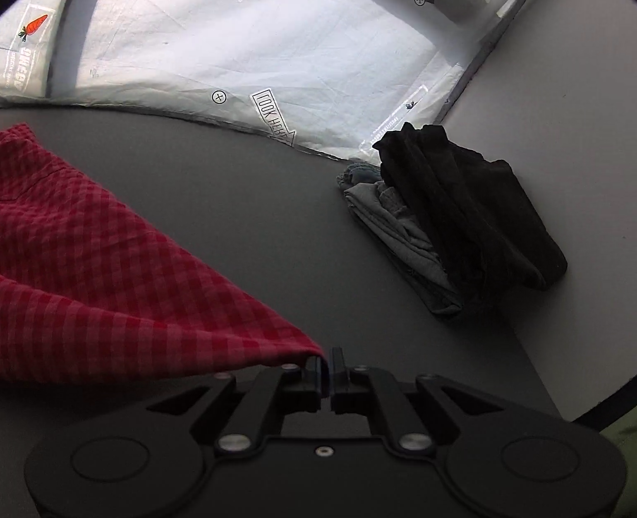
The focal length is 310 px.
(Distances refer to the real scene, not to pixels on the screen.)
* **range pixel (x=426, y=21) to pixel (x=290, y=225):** 52.2 cm.
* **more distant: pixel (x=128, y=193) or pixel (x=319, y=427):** Pixel (x=128, y=193).
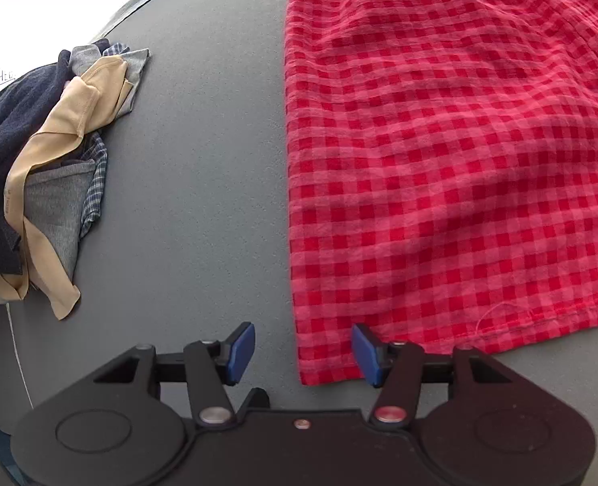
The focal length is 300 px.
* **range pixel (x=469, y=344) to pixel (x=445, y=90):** 15.0 cm.
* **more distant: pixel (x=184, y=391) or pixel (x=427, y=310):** Pixel (x=184, y=391).
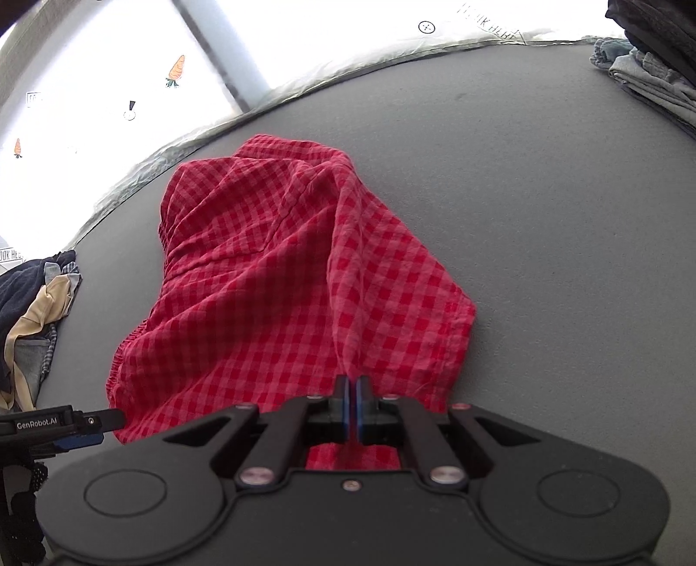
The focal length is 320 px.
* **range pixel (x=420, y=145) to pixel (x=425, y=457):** 31.6 cm.
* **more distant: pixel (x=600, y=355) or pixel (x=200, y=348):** Pixel (x=200, y=348).
